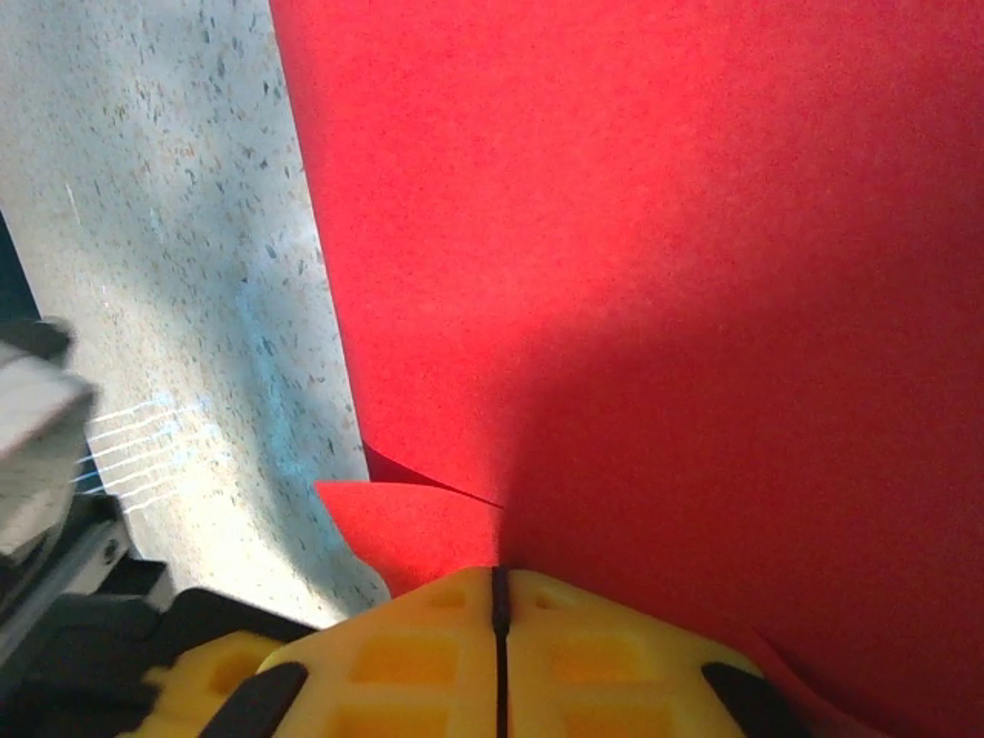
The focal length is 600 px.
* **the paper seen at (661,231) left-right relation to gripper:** Right
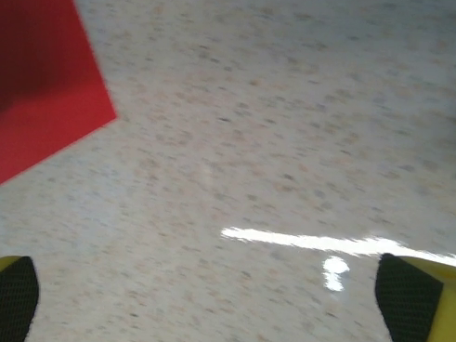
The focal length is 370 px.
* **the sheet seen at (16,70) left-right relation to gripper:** Left
